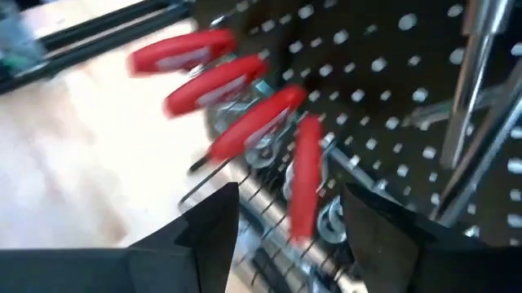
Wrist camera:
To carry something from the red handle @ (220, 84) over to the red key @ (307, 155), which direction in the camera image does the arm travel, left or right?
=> right
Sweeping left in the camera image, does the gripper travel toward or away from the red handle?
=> toward
